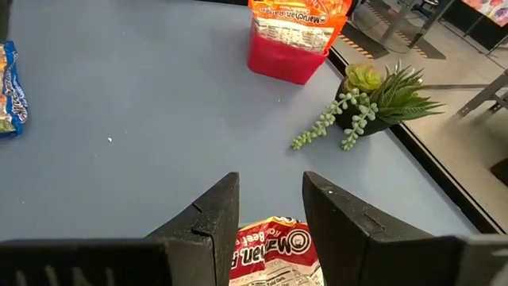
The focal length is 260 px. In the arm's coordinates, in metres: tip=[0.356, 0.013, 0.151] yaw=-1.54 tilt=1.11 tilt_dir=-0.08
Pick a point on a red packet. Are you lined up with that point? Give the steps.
Red packet: pixel (273, 254)
Spot straight below the gripper: (248, 236)
Offset right in the image ≈ 0.021 m
Offset up in the image ≈ -0.003 m
Image right, in the arm's axes = (cos(yaw), sin(yaw)) = (cos(-1.54), sin(-1.54)) = (0.031, -1.000)
Image up, in the arm's axes = (-sin(yaw), cos(yaw)) = (1.000, 0.031)
Move = offset right * image right + offset up * image up = 0.021 * (0.031, -1.000) + (-0.003) * (1.000, 0.031) = (-0.002, -0.021) m
Target = tip + move = (0.356, 0.013) + (-0.002, -0.021) = (0.354, -0.008) m
Length of the move = sqrt((-0.002)^2 + (-0.021)^2) = 0.021 m
Lined up (within 0.02 m)? 0.021 >= 0.02, so no
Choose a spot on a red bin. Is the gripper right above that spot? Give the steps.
Red bin: pixel (287, 58)
Spot straight below the gripper: (248, 236)
Offset right in the image ≈ 0.073 m
Offset up in the image ≈ 0.318 m
Image right, in the arm's axes = (cos(yaw), sin(yaw)) = (cos(-1.54), sin(-1.54)) = (0.031, -1.000)
Image up, in the arm's axes = (-sin(yaw), cos(yaw)) = (1.000, 0.031)
Move = offset right * image right + offset up * image up = 0.073 * (0.031, -1.000) + 0.318 * (1.000, 0.031) = (0.320, -0.063) m
Target = tip + move = (0.356, 0.013) + (0.320, -0.063) = (0.676, -0.050) m
Length of the move = sqrt(0.320^2 + (-0.063)^2) = 0.326 m
Lined up (within 0.02 m)? 0.326 >= 0.02, so no
